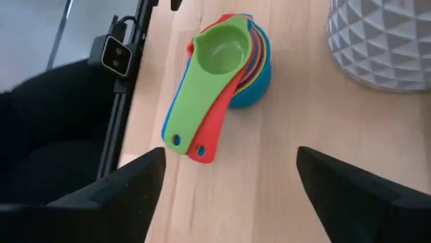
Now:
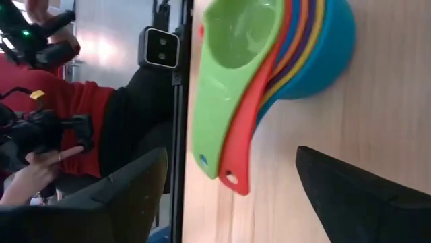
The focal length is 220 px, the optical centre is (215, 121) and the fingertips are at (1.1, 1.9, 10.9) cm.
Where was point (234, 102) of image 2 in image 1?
[215, 95]
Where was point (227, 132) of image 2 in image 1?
[205, 116]
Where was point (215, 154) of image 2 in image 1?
[192, 132]
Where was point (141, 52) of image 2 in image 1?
[97, 54]
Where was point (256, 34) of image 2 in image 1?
[227, 60]
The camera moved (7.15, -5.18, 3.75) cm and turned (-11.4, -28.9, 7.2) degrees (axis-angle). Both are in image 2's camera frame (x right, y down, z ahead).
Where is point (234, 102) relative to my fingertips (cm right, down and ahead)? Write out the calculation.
In image 1: (215, 95)
Lens distortion: small
Without the rotation = (215, 95) rotated by (11.4, 28.9, -7.2) degrees = (332, 33)
Parallax in x = 332 - 234 = 98 px
Pixels from centre = 332 - 215 = 117 px
Depth = (focal length * move right - pixels from centre * move ahead) / parallax = (220 * 7.15 - 117 * 3.75) / 98 = (1573 - 438.75) / 98 = 1134.25 / 98 = 11.6 cm
Right of the camera = (x - centre x) * depth / focal length = (234 - 215) * 11.6 / 220 = 1.0 cm
Down from the camera = (y - centre y) * depth / focal length = (102 - 121) * 11.6 / 220 = -1.0 cm
Offset = (right, down, depth) - fingertips = (1.0, -1.0, 11.6) - (1.1, 1.9, 10.9) = (-0.1, -2.9, 0.7) cm
If I closed now, would that point be between the fingertips? no
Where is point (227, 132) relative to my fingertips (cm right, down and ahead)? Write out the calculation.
In image 1: (205, 116)
Lens distortion: small
Without the rotation = (205, 116) rotated by (11.4, 28.9, -7.2) degrees = (321, 61)
Parallax in x = 321 - 227 = 94 px
Pixels from centre = 321 - 215 = 106 px
Depth = (focal length * move right - pixels from centre * move ahead) / parallax = (220 * 7.15 - 106 * 3.75) / 94 = (1573 - 397.5) / 94 = 1175.5 / 94 = 12.5 cm
Right of the camera = (x - centre x) * depth / focal length = (227 - 215) * 12.5 / 220 = 0.7 cm
Down from the camera = (y - centre y) * depth / focal length = (132 - 121) * 12.5 / 220 = 0.6 cm
Offset = (right, down, depth) - fingertips = (0.7, 0.6, 12.5) - (1.1, 1.9, 10.9) = (-0.4, -1.3, 1.6) cm
If I closed now, would that point be between the fingertips? no
